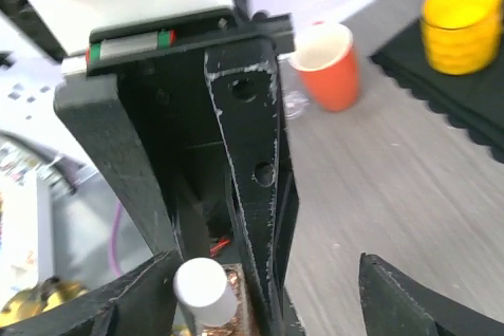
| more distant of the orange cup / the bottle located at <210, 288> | The orange cup. |
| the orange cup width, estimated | 7.7 centimeters. |
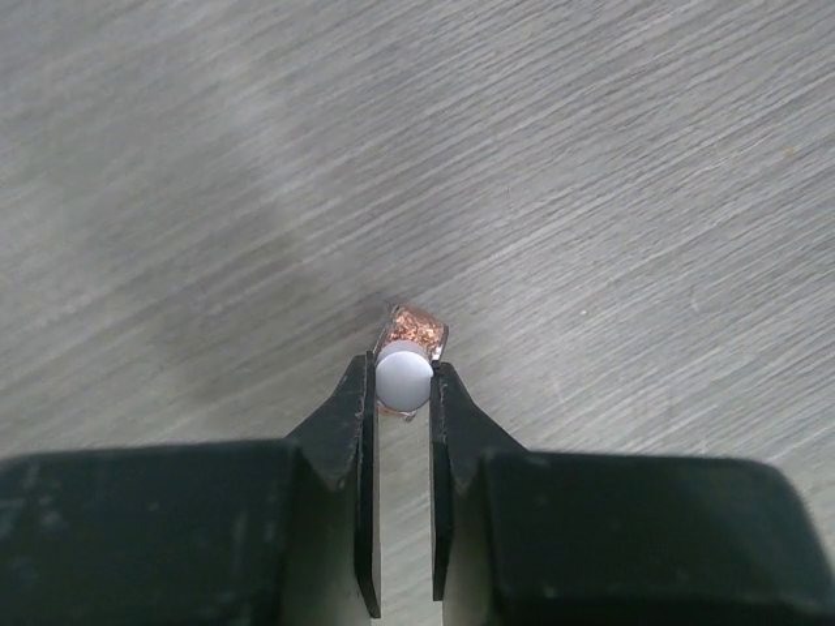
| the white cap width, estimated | 1.4 centimeters. |
